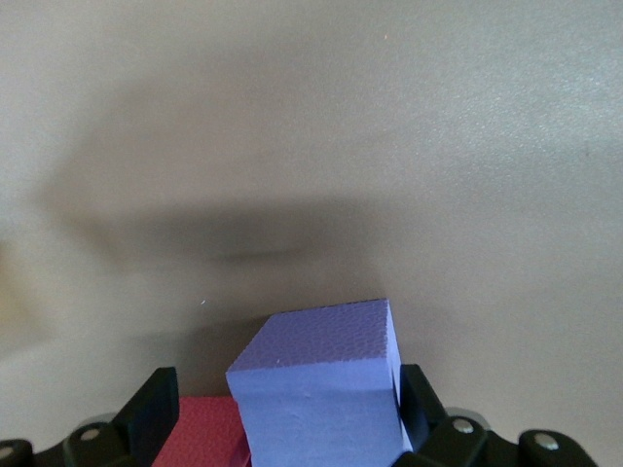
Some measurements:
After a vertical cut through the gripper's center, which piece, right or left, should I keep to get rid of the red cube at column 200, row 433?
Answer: right
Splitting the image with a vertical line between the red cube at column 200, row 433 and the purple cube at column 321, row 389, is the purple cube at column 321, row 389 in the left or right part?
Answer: right
